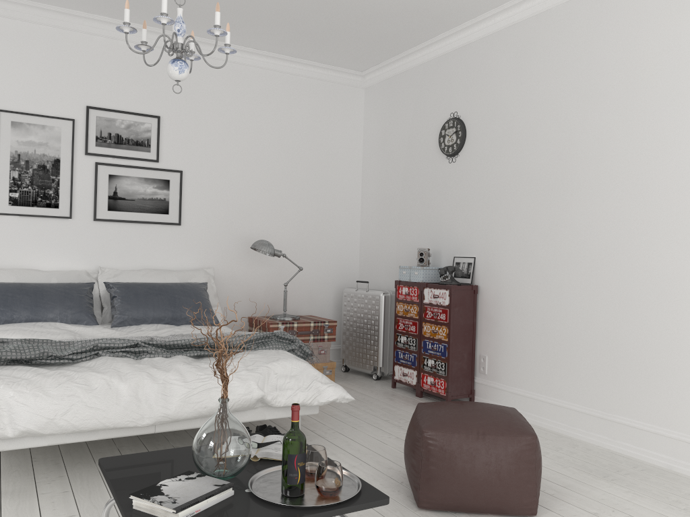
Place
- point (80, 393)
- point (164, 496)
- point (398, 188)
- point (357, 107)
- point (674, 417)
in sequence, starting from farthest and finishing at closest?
point (357, 107) > point (398, 188) > point (674, 417) > point (80, 393) > point (164, 496)

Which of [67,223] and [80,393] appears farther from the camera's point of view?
[67,223]

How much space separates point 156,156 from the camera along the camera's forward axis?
519 centimetres

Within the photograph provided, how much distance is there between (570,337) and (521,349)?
1.44 feet

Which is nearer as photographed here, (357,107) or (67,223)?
(67,223)

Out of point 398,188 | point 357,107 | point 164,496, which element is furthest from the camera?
point 357,107

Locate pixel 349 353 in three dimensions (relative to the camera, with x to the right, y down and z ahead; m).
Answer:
(0.04, 0.92, 5.76)

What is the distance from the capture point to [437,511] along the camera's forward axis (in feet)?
8.72

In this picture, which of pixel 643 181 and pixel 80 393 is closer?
pixel 80 393

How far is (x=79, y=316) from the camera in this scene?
4276mm

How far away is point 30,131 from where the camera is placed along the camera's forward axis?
471 centimetres

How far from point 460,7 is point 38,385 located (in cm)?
378

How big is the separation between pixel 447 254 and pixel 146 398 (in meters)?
2.88

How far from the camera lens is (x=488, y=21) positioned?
4.63 meters

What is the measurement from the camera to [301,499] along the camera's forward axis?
197 cm

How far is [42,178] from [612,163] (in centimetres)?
420

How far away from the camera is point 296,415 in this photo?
2.01 metres

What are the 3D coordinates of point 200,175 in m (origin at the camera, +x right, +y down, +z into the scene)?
(-1.31, -0.75, 5.40)

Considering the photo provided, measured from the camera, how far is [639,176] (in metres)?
3.54

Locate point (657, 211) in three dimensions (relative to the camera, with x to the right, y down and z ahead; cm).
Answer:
(180, -27, 343)

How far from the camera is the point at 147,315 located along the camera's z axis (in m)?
4.51

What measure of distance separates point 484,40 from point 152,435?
3763 millimetres

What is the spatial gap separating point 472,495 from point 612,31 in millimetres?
2907
